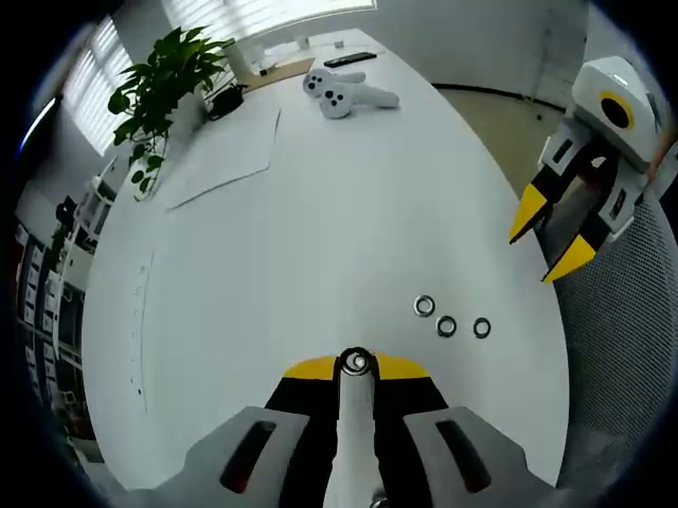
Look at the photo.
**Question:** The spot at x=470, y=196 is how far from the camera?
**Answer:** I'd estimate 227 mm.

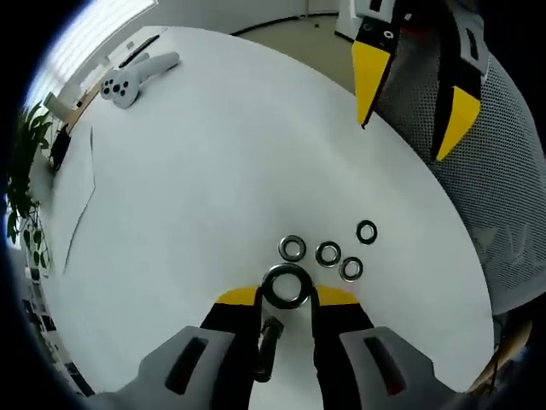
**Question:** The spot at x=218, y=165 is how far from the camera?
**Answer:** I'd estimate 145 mm.

